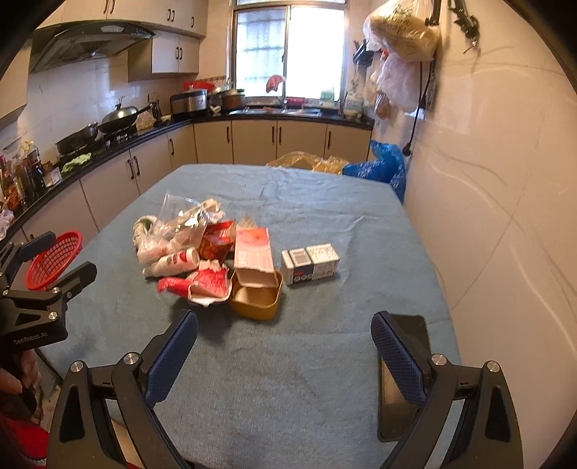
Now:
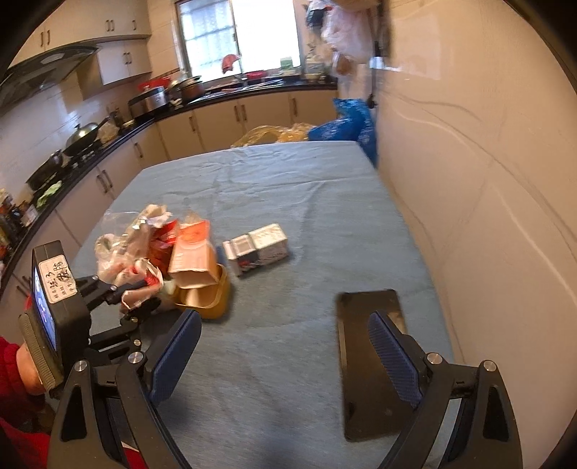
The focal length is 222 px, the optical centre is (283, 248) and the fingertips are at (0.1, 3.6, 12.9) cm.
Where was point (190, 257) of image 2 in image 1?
[255, 257]
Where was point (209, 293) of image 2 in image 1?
[259, 295]
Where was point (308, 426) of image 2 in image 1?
[347, 426]
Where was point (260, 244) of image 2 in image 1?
[316, 259]
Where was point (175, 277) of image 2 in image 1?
[237, 273]
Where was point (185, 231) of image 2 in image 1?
[243, 233]
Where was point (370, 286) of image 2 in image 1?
[404, 311]
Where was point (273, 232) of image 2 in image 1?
[328, 251]
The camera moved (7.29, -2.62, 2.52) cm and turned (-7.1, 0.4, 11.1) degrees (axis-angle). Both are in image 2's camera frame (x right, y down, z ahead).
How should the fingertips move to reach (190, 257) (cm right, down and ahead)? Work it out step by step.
In image 1: (255, 257)
Lens distortion: too large to triangulate
Depth ≈ 24.9 cm
Right of the camera ≈ -11.1 cm
Down from the camera ≈ 1.1 cm
Offset = (right, down, depth) - fingertips = (-11.1, 1.1, 24.9) - (0.1, 3.6, 12.9) = (-11.2, -2.5, 12.0) cm
Would closing now pinch that exact spot? no
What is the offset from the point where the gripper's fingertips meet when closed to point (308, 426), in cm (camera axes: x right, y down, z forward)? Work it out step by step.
In image 1: (347, 426)
Lens distortion: too large to triangulate
Depth ≈ 16.0 cm
Right of the camera ≈ 2.3 cm
Down from the camera ≈ 16.9 cm
Offset = (right, down, depth) - fingertips = (2.3, 16.9, 16.0) - (0.1, 3.6, 12.9) = (2.2, 13.3, 3.1) cm
Would closing now pinch that exact spot? no
